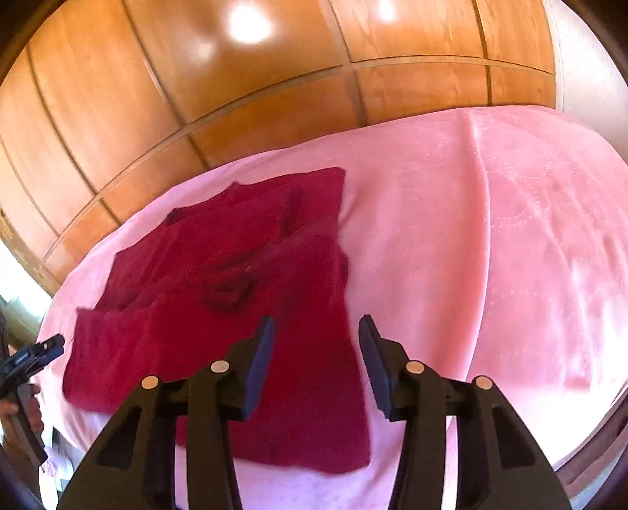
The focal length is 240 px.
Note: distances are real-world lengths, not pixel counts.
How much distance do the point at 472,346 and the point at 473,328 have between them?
0.52 inches

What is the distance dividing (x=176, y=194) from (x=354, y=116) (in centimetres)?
42.1

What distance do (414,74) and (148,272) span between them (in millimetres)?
602

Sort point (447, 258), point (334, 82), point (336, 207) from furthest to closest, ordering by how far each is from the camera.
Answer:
point (334, 82), point (336, 207), point (447, 258)

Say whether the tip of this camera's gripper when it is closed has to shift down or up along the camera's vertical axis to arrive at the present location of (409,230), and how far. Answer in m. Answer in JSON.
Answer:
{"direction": "up", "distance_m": 0.069}

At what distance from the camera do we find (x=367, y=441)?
11.2 centimetres

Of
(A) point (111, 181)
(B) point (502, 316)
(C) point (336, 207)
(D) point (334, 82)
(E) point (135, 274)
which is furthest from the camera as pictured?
(A) point (111, 181)

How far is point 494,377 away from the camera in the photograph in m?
0.11

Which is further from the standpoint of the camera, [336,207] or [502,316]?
[336,207]

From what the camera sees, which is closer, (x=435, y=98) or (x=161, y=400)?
(x=161, y=400)

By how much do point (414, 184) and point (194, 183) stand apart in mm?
443

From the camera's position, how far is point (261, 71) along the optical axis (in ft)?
1.16

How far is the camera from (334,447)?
0.353 ft

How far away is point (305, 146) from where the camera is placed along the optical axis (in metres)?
0.42

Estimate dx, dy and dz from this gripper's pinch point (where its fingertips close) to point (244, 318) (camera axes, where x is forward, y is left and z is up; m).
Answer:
(0.046, 0.052, -0.003)

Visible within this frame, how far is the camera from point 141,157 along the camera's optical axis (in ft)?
1.45

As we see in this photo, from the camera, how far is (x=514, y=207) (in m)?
0.18

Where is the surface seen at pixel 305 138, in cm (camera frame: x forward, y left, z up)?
(47.2, 1.7, 27.1)

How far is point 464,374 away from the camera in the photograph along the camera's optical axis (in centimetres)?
11.8

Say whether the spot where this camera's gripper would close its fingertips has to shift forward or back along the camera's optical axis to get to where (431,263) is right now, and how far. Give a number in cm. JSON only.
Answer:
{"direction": "forward", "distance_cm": 5.0}

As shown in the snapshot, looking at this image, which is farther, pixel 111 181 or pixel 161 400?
pixel 111 181

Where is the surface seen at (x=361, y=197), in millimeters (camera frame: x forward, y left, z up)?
(264, -55, 77)

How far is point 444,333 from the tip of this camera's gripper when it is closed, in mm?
86

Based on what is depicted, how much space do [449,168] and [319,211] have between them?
17.8 cm

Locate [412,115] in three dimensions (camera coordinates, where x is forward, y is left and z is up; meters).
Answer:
(0.435, -0.220, 0.332)

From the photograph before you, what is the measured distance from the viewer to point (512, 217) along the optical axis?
17.4 cm

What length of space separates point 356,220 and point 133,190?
60.2 centimetres
